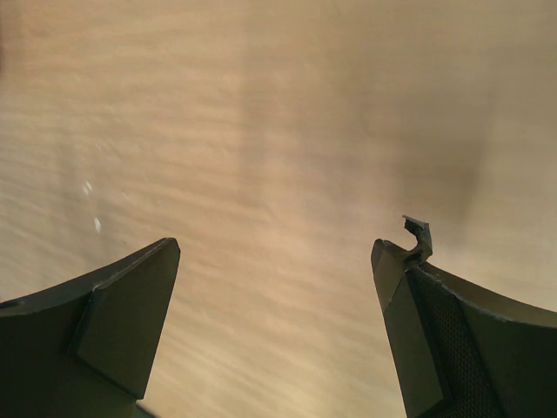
I want to know how far the spot at (x=309, y=240) is from the camera. A rough figure will do.
It's 23 cm away.
Please verify whether the lens is less than 28 cm from the spot at (x=236, y=13). Answer yes or no.
yes
Nearer to camera: the spot at (x=443, y=146), or the spot at (x=165, y=232)?
The spot at (x=443, y=146) is nearer the lens.
By how much does the camera's distance to the spot at (x=122, y=178) exceed its distance to the spot at (x=267, y=249)? A rough figure will do.
I'd say 8 cm.
Please tell me the depth of the spot at (x=392, y=64) as seen from the camera. A rough figure will do.
Somewhere near 18 cm.
